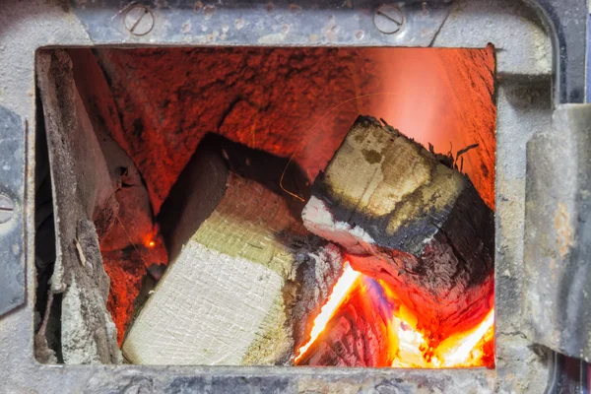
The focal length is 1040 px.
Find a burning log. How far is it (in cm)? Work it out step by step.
Pixel: (409, 226)
Edges: (342, 145), (484, 316)
Span in pixels = √((484 − 342)² + (316 − 145)²) = 222 px
Real span ≈ 13.0 cm
Distance = focal length × real span ÷ span in pixels = 1040 × 13.0 ÷ 222 = 60.9 cm
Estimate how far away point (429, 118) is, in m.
0.74
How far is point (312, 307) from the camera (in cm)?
62.8
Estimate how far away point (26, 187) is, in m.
0.51
